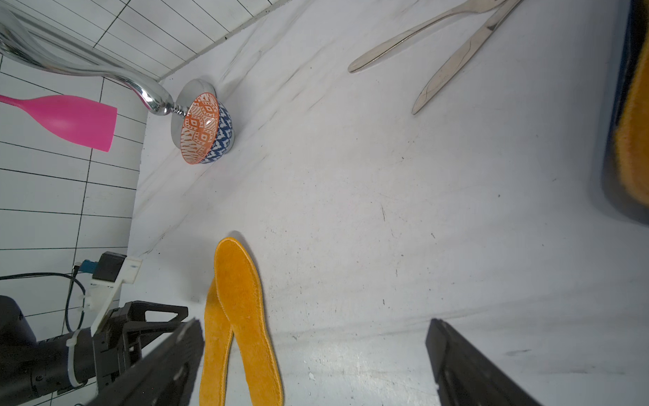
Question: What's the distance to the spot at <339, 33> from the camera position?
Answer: 0.323 meters

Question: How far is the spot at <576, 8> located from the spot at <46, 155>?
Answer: 0.965 meters

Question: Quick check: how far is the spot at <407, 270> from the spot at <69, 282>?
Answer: 0.835 meters

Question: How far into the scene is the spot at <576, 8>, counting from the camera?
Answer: 0.196 meters

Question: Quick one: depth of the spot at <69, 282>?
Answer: 0.585 meters

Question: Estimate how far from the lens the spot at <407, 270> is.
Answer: 0.240 meters

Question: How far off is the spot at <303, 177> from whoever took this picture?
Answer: 0.325 meters

